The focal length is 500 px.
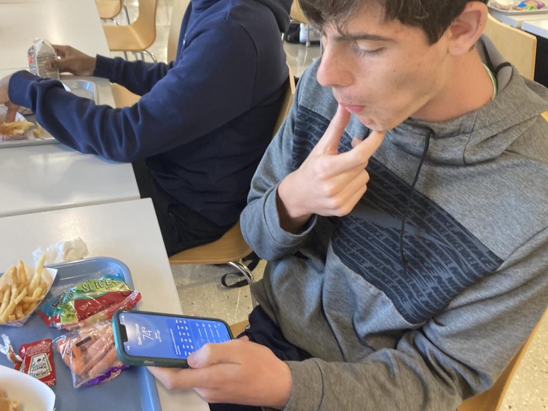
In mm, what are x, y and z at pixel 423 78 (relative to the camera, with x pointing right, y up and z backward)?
(184, 157, -619)

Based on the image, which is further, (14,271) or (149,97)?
(149,97)

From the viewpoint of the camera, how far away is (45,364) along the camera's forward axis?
63cm

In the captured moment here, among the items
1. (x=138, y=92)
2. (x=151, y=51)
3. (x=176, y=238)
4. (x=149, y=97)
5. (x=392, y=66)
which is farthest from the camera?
(x=151, y=51)

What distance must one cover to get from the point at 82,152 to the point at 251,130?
40 cm

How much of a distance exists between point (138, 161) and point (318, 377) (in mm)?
944

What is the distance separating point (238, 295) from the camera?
1.80 meters

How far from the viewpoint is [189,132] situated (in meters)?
1.08

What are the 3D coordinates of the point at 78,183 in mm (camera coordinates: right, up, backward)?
(-384, 43, -962)

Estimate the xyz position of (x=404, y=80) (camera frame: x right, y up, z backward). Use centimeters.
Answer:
(16, 15, -61)

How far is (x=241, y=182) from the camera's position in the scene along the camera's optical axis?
1.30 meters

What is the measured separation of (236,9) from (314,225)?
1.72 ft

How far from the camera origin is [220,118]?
1.10m

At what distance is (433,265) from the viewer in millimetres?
741

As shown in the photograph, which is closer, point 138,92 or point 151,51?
point 138,92

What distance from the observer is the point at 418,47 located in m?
0.59

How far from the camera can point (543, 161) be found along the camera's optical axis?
0.66m

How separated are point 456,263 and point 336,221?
22 cm

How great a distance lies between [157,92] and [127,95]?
80 centimetres

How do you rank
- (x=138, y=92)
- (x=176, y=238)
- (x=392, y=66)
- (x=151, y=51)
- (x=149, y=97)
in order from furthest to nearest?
(x=151, y=51) → (x=138, y=92) → (x=176, y=238) → (x=149, y=97) → (x=392, y=66)

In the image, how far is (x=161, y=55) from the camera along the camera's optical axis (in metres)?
3.41

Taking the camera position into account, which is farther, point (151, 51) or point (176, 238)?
point (151, 51)

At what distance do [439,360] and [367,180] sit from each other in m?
0.28
